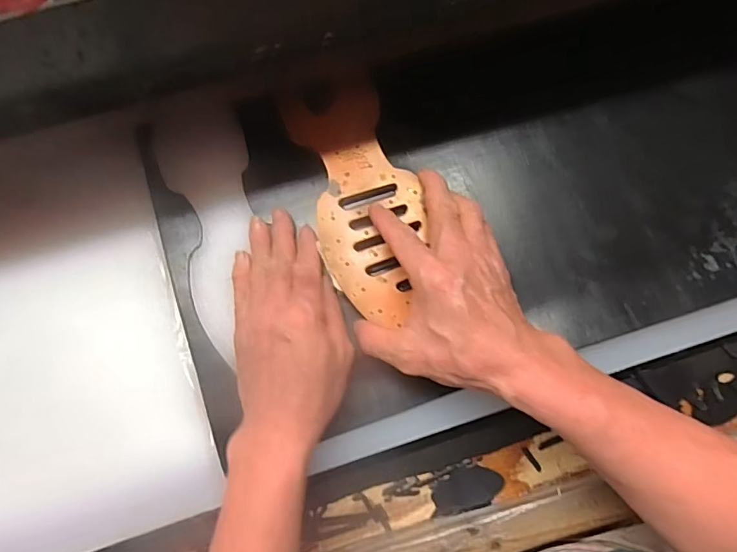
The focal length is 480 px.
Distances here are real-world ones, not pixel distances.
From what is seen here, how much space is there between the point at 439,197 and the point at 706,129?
0.841 ft

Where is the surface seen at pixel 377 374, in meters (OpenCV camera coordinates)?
(0.007, 0.075, 0.370)

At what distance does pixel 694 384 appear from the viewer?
40.4 centimetres

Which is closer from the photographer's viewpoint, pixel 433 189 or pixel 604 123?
pixel 433 189

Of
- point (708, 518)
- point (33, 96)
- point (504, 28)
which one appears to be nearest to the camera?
point (708, 518)

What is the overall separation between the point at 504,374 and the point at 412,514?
0.160 m

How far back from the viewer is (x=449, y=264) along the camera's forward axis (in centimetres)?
32.1

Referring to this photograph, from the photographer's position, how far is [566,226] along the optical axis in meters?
0.401

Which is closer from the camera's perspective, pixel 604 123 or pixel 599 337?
pixel 599 337

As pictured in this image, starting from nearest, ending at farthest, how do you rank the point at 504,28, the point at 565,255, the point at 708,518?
1. the point at 708,518
2. the point at 565,255
3. the point at 504,28

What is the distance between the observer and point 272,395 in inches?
12.91

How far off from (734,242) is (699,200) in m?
0.042

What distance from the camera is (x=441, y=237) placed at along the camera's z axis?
339 millimetres

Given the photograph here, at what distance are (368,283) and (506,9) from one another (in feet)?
1.004

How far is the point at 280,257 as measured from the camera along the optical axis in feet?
1.217

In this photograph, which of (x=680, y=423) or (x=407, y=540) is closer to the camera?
(x=680, y=423)

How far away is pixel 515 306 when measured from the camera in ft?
1.095

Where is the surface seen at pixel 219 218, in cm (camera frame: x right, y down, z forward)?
(-12.4, -4.8, 40.2)

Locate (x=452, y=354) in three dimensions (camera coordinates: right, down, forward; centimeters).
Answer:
(5.4, 5.1, 31.1)

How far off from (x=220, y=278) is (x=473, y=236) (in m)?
0.202

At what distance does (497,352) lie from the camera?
30.8 cm

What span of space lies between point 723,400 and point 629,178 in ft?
0.656

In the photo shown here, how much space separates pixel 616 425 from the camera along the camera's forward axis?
293 mm
